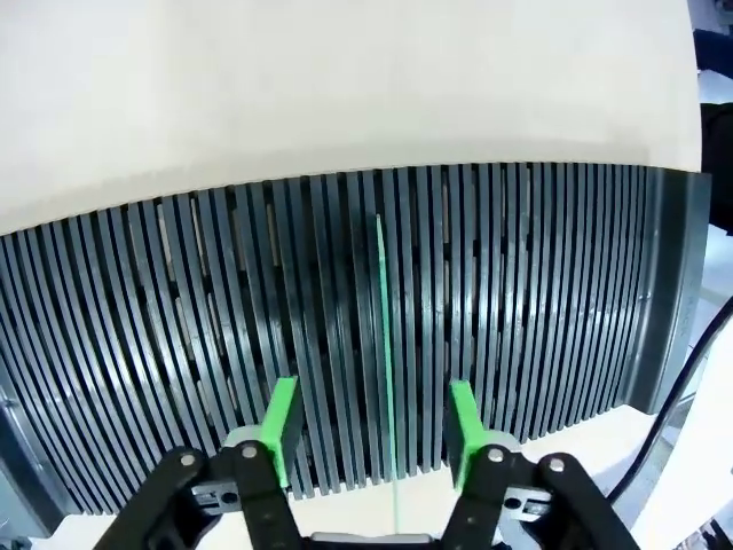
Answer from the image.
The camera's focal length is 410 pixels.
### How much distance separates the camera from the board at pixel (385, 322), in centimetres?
That's 19.3 centimetres.

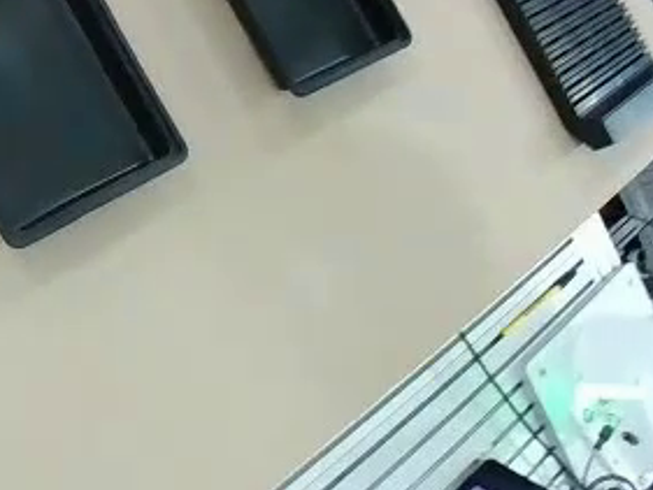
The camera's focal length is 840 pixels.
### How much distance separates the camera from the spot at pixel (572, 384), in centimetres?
That's 92.6 centimetres.

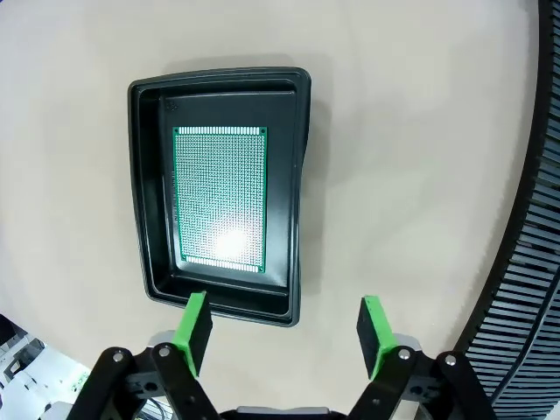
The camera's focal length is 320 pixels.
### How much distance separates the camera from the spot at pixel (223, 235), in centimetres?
That's 26.2 centimetres.

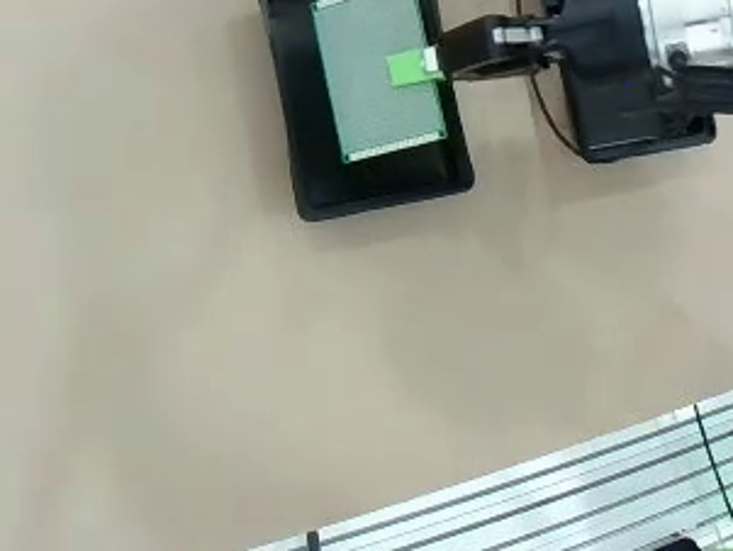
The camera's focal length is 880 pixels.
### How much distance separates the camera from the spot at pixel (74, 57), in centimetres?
That's 62.8 centimetres.

